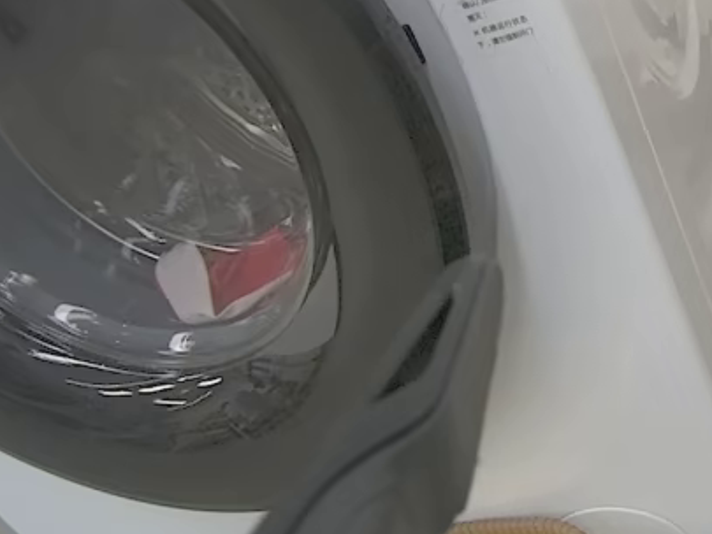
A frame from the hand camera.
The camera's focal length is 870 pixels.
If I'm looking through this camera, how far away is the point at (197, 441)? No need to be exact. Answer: 63 cm
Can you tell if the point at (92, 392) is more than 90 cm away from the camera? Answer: No
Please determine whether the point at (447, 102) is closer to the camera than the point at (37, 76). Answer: Yes
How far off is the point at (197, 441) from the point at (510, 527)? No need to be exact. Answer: 22 cm
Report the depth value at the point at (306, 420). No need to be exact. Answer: 56 cm
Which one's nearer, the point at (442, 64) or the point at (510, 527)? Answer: The point at (442, 64)
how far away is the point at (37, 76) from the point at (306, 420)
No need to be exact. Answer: 30 cm
